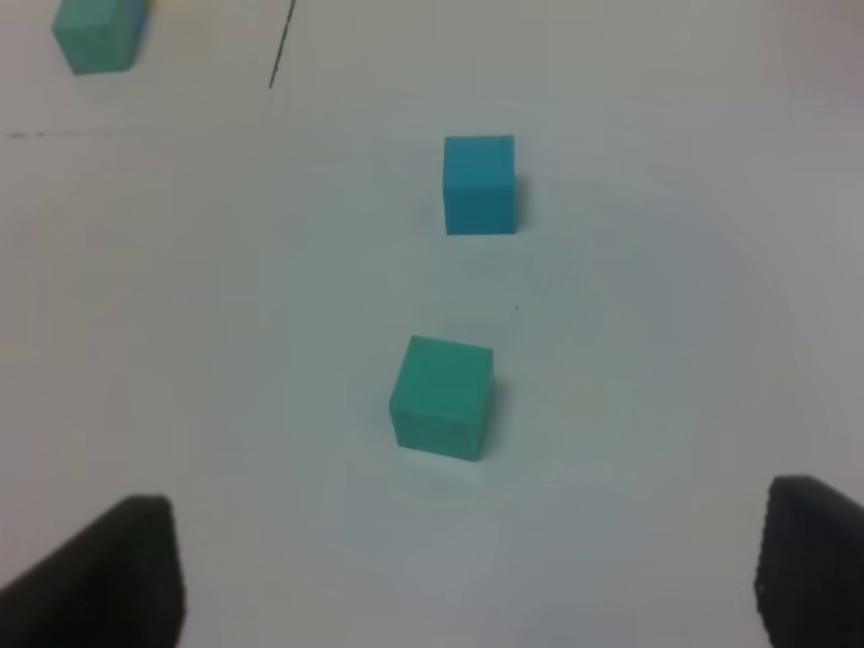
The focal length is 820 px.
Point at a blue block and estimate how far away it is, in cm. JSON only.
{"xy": [478, 162], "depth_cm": 45.9}
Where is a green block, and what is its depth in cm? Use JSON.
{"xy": [97, 33], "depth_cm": 56.8}
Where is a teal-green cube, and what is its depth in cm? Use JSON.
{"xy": [442, 397], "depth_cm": 36.4}
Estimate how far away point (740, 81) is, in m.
0.561
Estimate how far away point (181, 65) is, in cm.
59.6
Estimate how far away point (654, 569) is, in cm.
35.7
